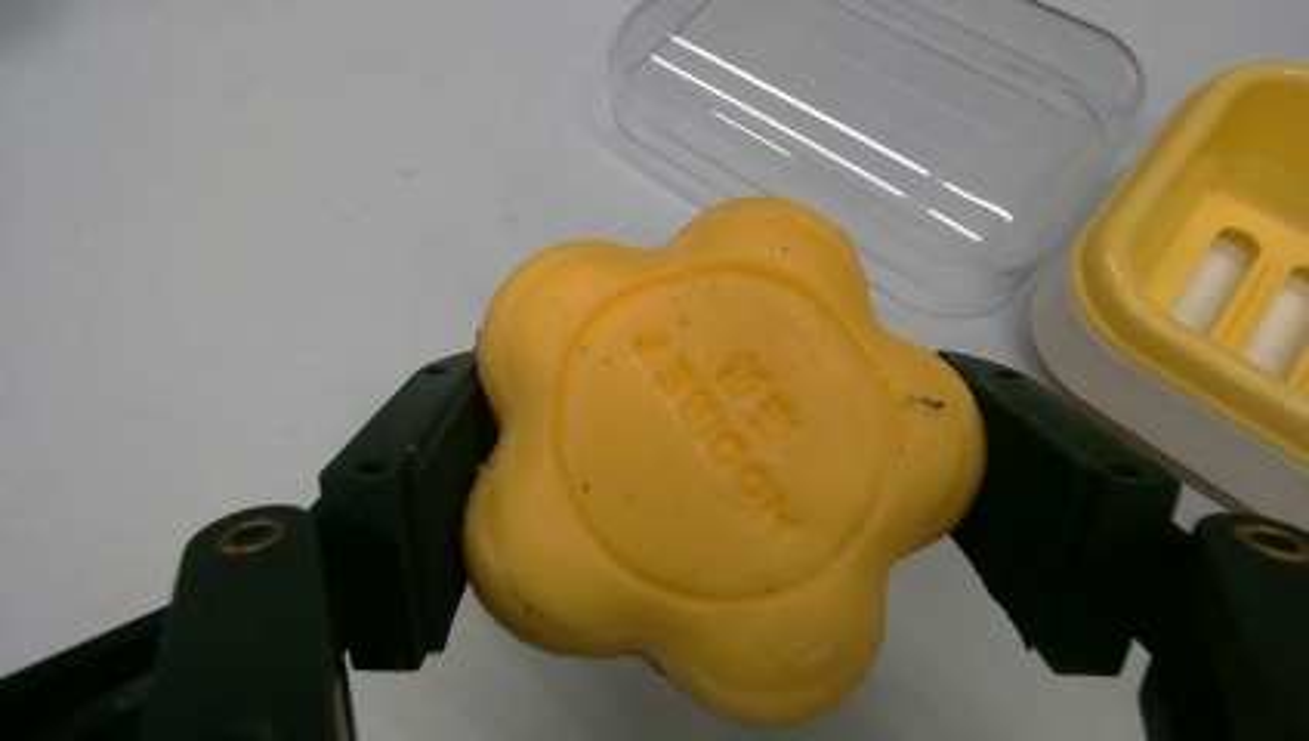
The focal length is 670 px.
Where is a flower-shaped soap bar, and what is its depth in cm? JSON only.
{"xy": [739, 455], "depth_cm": 6.8}
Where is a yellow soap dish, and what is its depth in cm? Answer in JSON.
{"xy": [1137, 331], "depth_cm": 12.8}
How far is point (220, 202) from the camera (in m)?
0.193
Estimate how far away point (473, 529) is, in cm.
7.3
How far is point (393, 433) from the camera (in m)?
0.072
